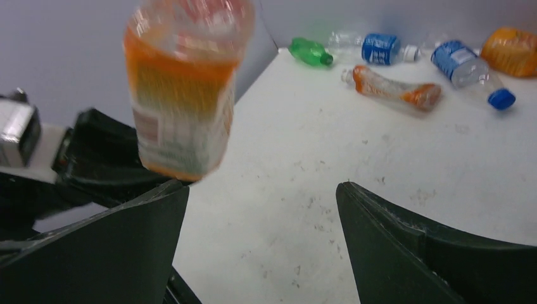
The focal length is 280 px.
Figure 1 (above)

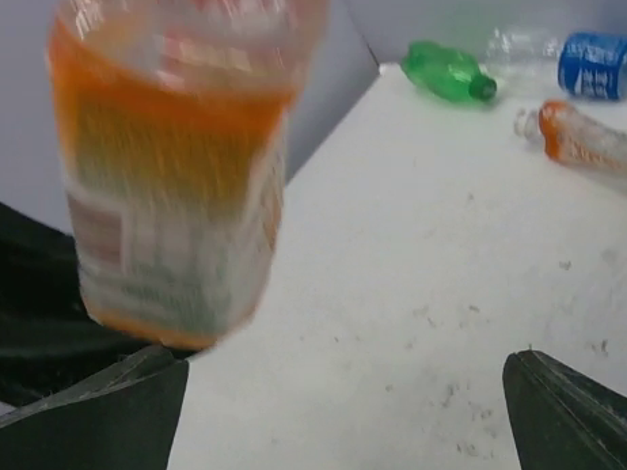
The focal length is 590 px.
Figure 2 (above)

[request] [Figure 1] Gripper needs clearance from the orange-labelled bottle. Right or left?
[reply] right
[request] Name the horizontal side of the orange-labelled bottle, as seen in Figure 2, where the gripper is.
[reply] right
